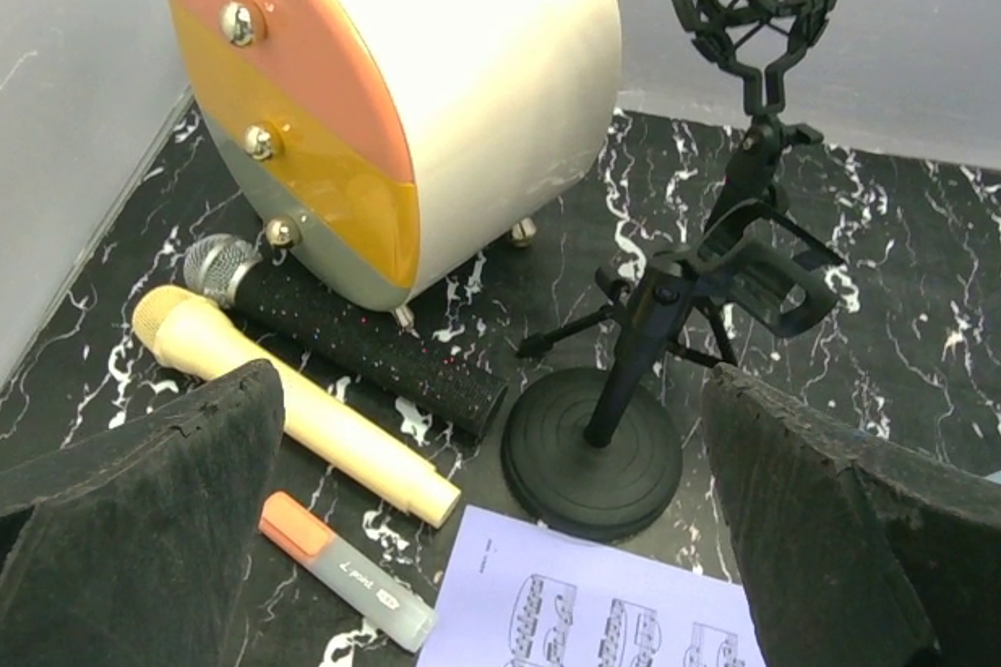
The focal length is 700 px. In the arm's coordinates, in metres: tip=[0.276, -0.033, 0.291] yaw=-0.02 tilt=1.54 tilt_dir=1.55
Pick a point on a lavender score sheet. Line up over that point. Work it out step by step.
Lavender score sheet: at (558, 607)
Where the gripper would land: (446, 651)
Error right in the image ≈ 0.061 m
Error up in the image ≈ 0.024 m
Image right, in the arm's axes = (cos(yaw), sin(yaw)) = (cos(-0.02), sin(-0.02)) = (1.000, -0.020)
Image up, in the arm's axes = (-sin(yaw), cos(yaw)) = (0.020, 1.000)
Move = error right × image right + error up × image up = 0.061 × (1.000, -0.020) + 0.024 × (0.020, 1.000) = (0.061, 0.023) m
Goal = tip + move = (0.276, -0.033) + (0.061, 0.023) = (0.337, -0.010) m
Length of the move = √(0.061² + 0.023²) = 0.065 m
Already lined up (within 0.02 m)? 0.065 ≥ 0.02, so no
